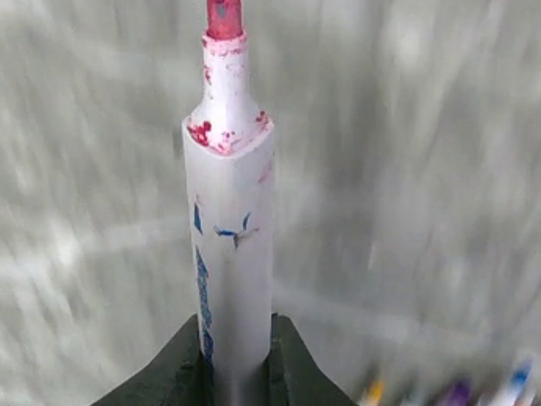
how far apart the spot at column 284, row 275 and the white pen barrel @ column 232, row 239
I need it in centimetres. Leave out the unit.
9.2

Tell me how far it is between the spot at column 160, row 18 and the spot at column 79, row 80. I need it in centimetres. Leave out the unit.
2.7

Who's farther from the camera here, the white pen barrel @ column 232, row 239 or the spot at column 284, row 275?
spot at column 284, row 275

